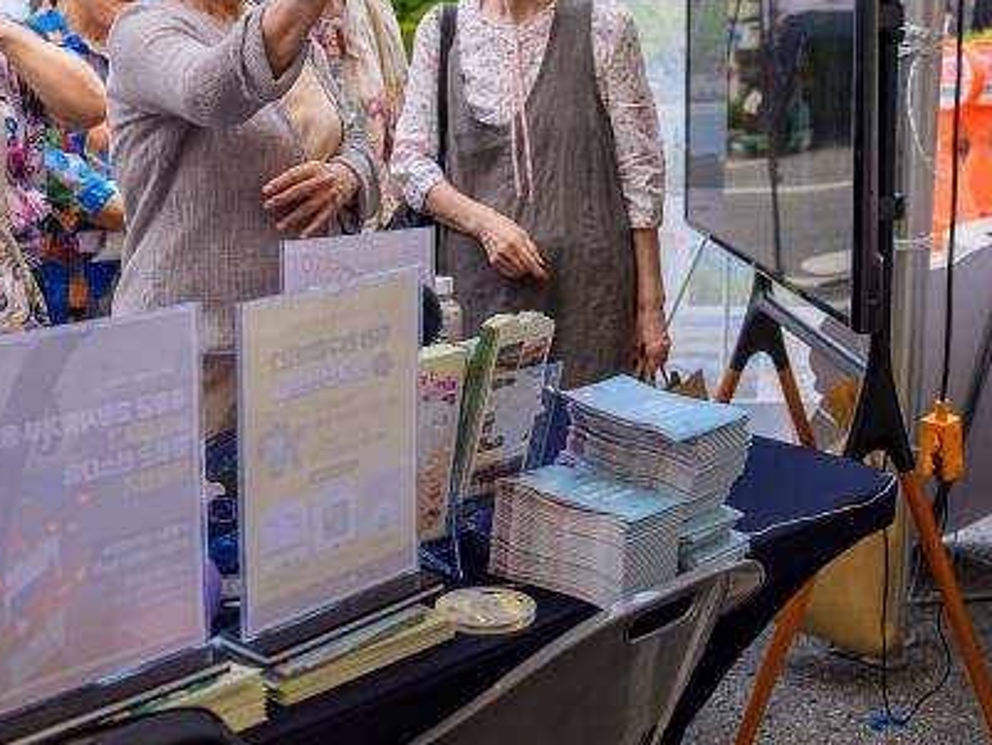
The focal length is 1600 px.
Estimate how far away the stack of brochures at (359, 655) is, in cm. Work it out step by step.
Edge pixels: (266, 693), (450, 615)
Actual span ~ 20.0 cm
Span in the image = sqrt((450 - 266)**2 + (693 - 615)**2) = 200 px
Distance = focal length * actual span / span in the image = 1600 * 20.0 / 200 = 160.0 cm
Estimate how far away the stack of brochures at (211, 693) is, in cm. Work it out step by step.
Edge pixels: (143, 702), (264, 723)
Actual span ~ 11.3 cm
Span in the image = sqrt((264 - 143)**2 + (723 - 702)**2) = 123 px
Distance = focal length * actual span / span in the image = 1600 * 11.3 / 123 = 147.0 cm
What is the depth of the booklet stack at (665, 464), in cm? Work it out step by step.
Edge pixels: (680, 393), (680, 571)
Actual span ~ 21.7 cm
Span in the image = 571 - 393 = 178 px
Distance = focal length * actual span / span in the image = 1600 * 21.7 / 178 = 195.1 cm
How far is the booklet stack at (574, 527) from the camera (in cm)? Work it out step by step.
Edge pixels: (494, 508), (678, 566)
Actual span ~ 22.3 cm
Span in the image = sqrt((678 - 494)**2 + (566 - 508)**2) = 193 px
Distance = focal length * actual span / span in the image = 1600 * 22.3 / 193 = 184.9 cm
